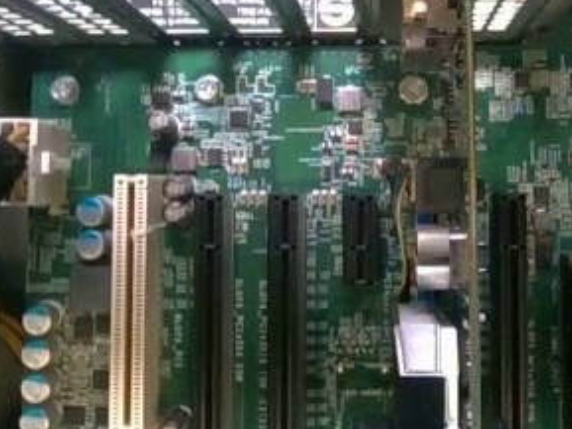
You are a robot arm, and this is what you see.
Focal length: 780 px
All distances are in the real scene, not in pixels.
measured distance the spot at (70, 242) to the spot at (523, 422) - 14 centimetres
measured distance the spot at (0, 220) to the spot at (206, 287) - 6 centimetres
measured distance the spot at (22, 256) to the spot at (54, 30) - 6 centimetres
camera depth of the spot at (206, 287) - 22 centimetres
the spot at (0, 220) distance from lens - 22 centimetres
